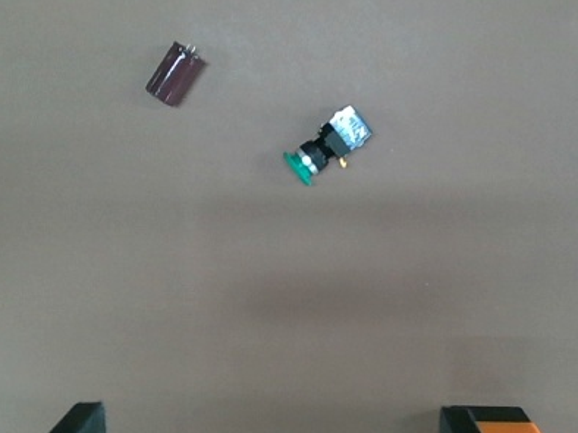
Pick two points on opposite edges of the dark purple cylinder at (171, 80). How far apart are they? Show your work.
True span ≈ 5.6 cm
Edges: (159, 99), (194, 47)
Span in pixels = √((194 − 159)² + (99 − 47)²) = 63 px
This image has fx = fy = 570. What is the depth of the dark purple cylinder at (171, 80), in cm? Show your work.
Distance from the camera = focal length × true span / span in pixels = 570 × 5.6 / 63 = 50.7 cm
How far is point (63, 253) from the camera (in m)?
0.554
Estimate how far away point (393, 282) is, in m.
0.557
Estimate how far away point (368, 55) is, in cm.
52.0
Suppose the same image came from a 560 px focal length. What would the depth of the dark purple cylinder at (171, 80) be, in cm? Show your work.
Distance from the camera = focal length × true span / span in pixels = 560 × 5.6 / 63 = 49.8 cm
